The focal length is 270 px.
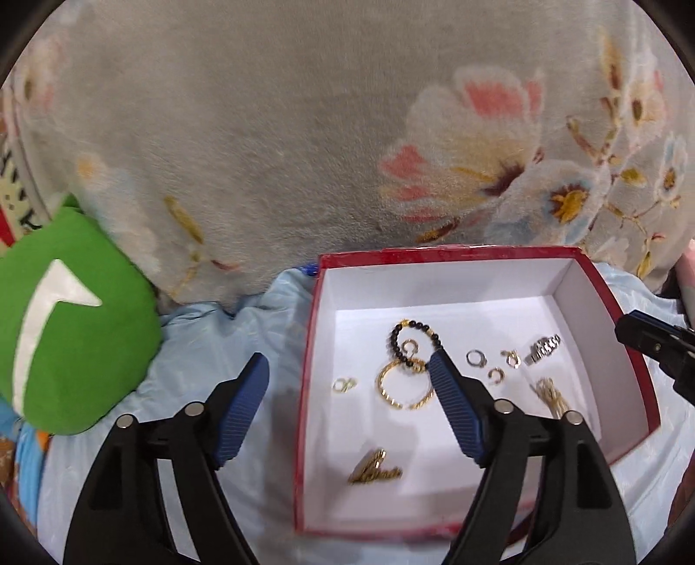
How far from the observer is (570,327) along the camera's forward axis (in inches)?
10.42

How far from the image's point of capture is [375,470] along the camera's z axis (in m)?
0.190

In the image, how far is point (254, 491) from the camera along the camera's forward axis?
0.592ft

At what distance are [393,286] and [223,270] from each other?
0.213 metres

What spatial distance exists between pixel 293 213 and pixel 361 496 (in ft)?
0.949

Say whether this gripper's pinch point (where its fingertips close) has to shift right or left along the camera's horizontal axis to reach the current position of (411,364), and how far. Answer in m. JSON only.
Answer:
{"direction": "right", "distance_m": 0.066}

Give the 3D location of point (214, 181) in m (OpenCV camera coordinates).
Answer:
(-0.132, -0.101, 0.229)

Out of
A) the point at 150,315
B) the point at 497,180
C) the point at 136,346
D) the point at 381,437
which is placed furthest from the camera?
the point at 150,315

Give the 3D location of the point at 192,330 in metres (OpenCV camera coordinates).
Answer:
(-0.219, 0.068, 0.331)

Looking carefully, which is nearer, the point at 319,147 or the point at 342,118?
the point at 342,118

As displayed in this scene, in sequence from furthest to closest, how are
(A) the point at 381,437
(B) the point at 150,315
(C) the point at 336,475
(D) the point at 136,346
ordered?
(B) the point at 150,315 → (D) the point at 136,346 → (A) the point at 381,437 → (C) the point at 336,475

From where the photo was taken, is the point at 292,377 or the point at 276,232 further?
the point at 276,232

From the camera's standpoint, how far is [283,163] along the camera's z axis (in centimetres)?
23.0

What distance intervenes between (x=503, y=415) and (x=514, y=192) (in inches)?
11.16

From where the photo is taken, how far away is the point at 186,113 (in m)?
0.173

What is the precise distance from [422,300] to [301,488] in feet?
0.812

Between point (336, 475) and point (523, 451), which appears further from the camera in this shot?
point (336, 475)

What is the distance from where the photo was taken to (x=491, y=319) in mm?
298

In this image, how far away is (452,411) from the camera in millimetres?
86

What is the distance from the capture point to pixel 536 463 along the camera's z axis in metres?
0.170

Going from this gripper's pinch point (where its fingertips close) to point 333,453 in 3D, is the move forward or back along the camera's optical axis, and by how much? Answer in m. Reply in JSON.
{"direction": "forward", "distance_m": 0.082}

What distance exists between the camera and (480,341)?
11.00 inches

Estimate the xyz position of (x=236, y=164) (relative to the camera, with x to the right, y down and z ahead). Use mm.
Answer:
(-105, -112, 222)

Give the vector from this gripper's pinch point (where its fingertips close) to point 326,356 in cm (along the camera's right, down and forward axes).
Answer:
(-2.0, 3.8, 12.4)

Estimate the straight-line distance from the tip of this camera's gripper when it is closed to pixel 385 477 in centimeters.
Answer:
15.4

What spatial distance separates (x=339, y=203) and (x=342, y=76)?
0.132 metres

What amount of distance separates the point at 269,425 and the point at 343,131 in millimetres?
286
